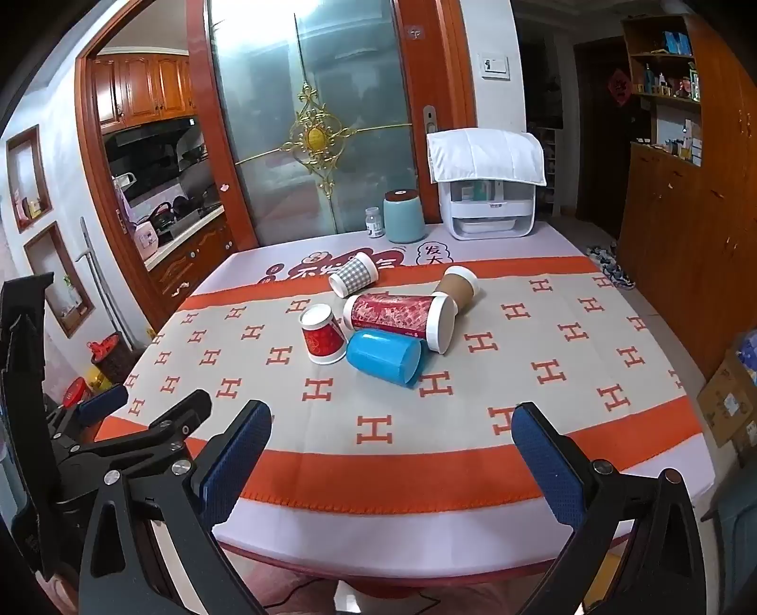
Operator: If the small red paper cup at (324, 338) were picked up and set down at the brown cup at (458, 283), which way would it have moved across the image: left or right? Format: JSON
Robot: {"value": "right"}
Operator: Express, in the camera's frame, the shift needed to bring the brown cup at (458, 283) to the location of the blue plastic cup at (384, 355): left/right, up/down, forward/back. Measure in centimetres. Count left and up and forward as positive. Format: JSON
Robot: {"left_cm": 12.6, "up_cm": -11.4, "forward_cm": -10.7}
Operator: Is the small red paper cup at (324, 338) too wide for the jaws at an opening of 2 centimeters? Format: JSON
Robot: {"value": true}
